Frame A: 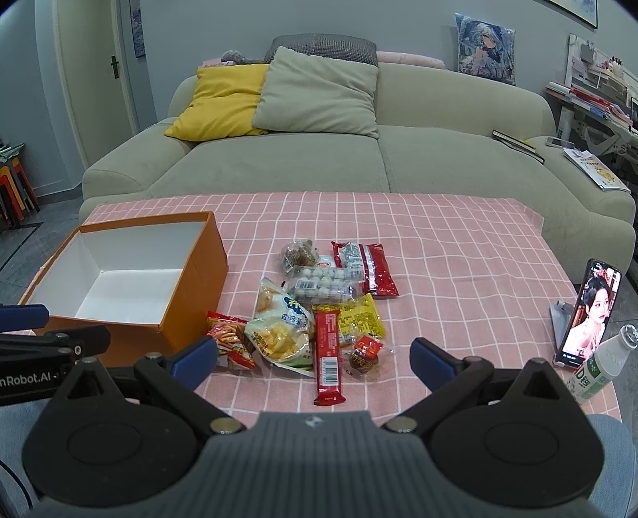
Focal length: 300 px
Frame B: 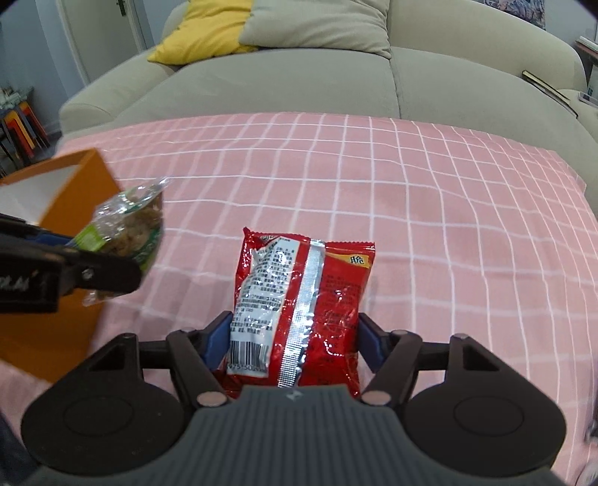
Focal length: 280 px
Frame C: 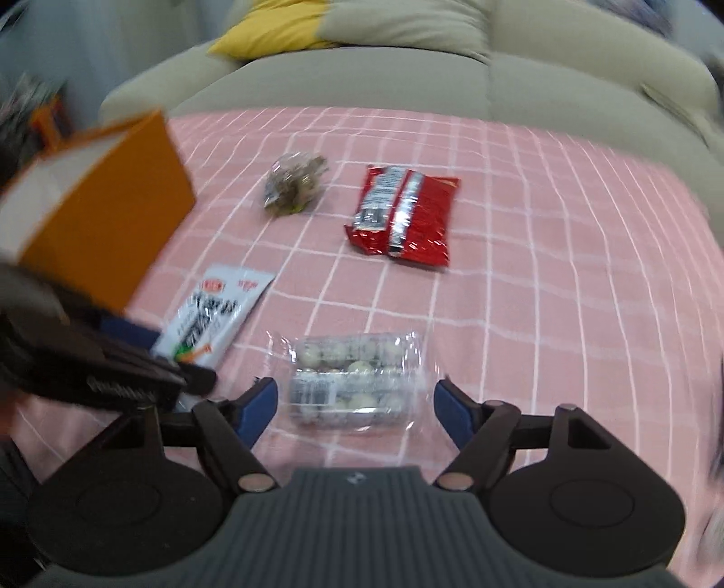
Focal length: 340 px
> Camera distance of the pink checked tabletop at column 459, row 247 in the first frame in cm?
51.7 cm
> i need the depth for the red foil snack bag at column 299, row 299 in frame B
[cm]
13.1 cm
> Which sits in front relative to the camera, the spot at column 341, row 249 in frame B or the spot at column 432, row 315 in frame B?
the spot at column 341, row 249 in frame B
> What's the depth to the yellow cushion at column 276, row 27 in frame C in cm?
70.3 cm
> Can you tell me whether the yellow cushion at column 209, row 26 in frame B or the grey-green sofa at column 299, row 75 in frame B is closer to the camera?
the grey-green sofa
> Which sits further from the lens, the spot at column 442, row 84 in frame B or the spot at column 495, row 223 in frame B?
the spot at column 442, row 84 in frame B
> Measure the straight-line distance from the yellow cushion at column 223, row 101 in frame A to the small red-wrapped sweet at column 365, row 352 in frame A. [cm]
110.0 cm
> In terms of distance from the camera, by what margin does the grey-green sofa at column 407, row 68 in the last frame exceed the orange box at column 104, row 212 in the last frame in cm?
36.1 cm
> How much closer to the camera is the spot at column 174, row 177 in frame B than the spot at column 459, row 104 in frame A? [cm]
73.8 cm
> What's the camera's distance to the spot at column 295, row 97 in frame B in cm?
47.9 cm
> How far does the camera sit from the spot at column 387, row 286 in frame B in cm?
22.5 cm
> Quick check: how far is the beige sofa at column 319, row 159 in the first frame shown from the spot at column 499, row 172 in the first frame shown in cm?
57.1 cm
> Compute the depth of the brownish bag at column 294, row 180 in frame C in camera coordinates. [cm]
27.5 cm
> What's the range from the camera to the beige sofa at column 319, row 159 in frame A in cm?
82.2 cm
